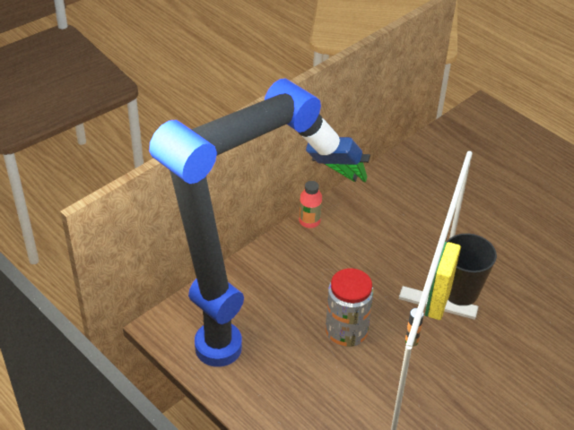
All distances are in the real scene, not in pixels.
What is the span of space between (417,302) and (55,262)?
1.292 m

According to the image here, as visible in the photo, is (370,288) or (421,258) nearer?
(370,288)

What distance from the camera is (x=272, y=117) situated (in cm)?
166.9

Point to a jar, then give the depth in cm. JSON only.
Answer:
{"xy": [349, 307], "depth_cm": 185.2}

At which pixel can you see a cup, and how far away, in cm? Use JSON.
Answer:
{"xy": [471, 260], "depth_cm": 173.5}

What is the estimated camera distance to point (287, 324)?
1981mm

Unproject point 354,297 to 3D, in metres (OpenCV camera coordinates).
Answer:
(0.127, 0.155, 1.841)

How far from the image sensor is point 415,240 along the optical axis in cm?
215.4

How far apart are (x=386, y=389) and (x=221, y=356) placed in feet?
1.056

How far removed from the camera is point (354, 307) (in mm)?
1852

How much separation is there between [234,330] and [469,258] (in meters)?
0.489

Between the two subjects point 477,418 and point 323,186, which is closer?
point 477,418

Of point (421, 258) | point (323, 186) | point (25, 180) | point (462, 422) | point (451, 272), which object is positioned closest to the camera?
point (451, 272)

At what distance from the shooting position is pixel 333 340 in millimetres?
1943

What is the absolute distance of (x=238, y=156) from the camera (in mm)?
2155

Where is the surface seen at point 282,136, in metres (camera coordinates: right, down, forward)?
(-0.009, -0.179, 2.238)

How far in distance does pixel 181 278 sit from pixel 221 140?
0.770m

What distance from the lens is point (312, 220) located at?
215.7 centimetres

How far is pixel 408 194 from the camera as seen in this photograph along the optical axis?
225.4 cm
